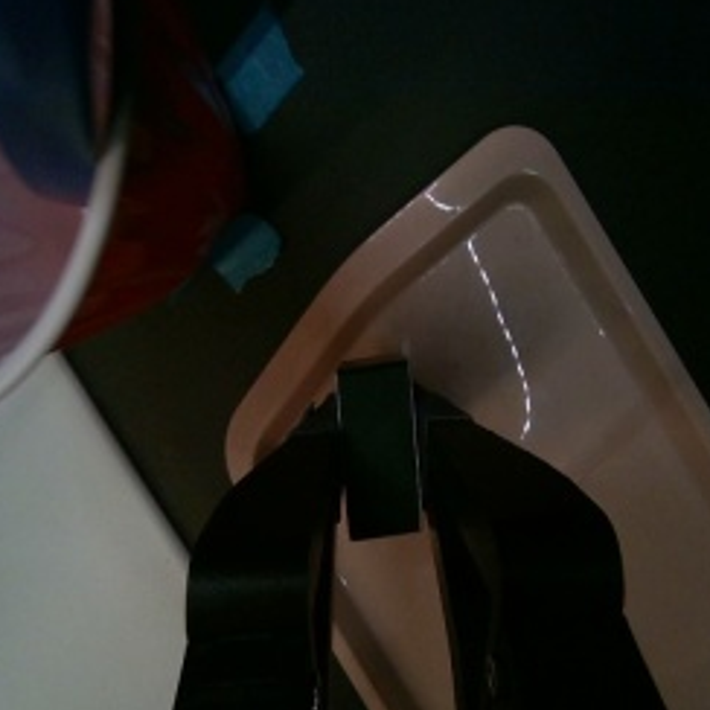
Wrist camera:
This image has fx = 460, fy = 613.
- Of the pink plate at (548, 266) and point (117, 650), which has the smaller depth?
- The pink plate at (548, 266).
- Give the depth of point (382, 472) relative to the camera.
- 11.0 cm.
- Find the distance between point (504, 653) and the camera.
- 7.2 cm.
